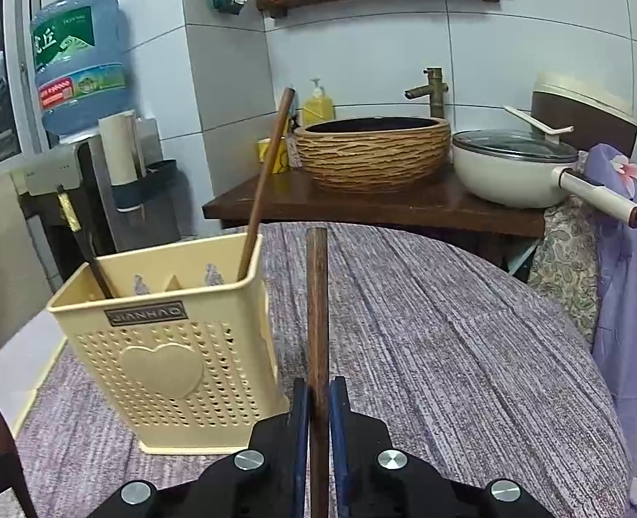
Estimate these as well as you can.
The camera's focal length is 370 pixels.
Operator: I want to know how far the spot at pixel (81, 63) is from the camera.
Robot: 672 millimeters
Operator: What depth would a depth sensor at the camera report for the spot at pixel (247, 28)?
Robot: 981 millimeters
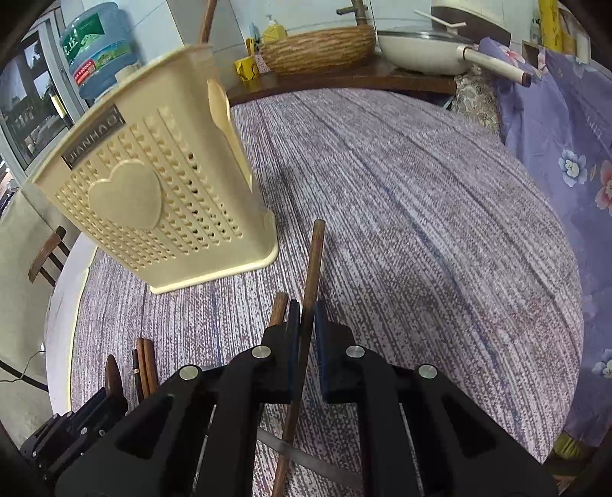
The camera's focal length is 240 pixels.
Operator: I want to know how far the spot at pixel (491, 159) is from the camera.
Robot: 200 millimeters
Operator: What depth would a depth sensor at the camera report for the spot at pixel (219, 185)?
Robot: 118 millimeters
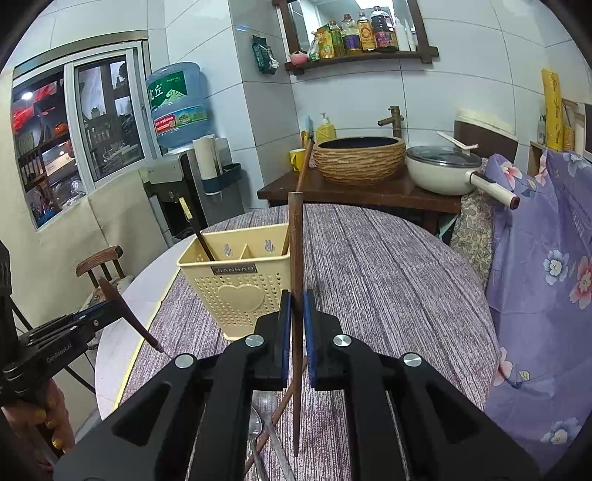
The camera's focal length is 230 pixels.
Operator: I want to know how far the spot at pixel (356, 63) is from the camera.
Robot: 838 millimeters
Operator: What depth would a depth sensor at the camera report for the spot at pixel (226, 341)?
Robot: 317 millimeters
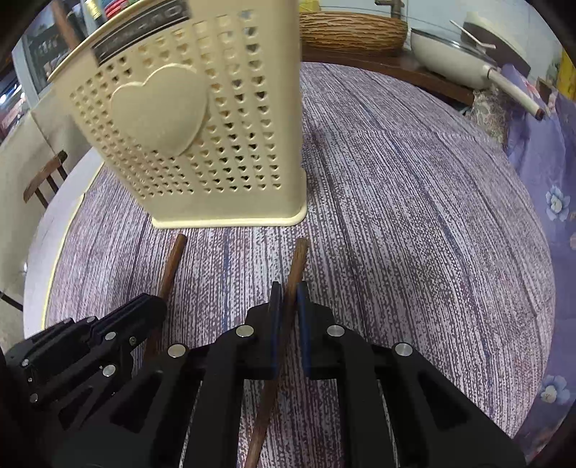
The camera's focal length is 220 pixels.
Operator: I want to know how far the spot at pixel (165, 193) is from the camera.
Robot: 128 millimeters
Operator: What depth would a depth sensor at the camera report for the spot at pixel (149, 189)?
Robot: 123 millimeters
